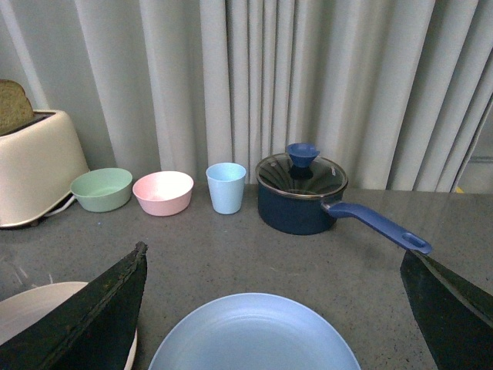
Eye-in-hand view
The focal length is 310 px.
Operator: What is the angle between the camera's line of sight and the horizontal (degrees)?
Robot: 29 deg.
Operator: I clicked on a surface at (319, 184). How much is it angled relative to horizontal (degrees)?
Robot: 5 deg.
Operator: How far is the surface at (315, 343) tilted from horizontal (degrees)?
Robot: 27 deg.
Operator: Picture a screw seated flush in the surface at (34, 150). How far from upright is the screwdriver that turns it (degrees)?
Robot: 88 deg.
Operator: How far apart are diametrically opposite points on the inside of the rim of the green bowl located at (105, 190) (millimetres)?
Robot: 109 mm.
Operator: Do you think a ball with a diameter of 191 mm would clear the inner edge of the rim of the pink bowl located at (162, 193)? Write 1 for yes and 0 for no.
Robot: 0
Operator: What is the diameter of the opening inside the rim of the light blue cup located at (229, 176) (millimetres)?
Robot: 78 mm.
